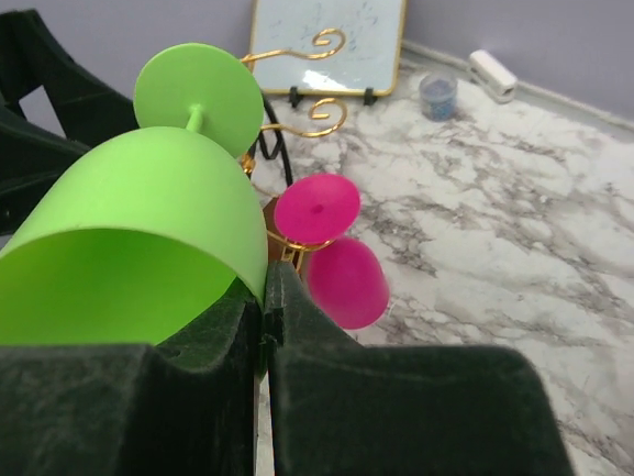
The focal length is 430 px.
Does the width of the small jar exceed 2 centimetres? (yes/no)
Yes.
For moving the whiteboard seen at (x=363, y=3) to the small jar, state the direction in the image: up or down.
Down.
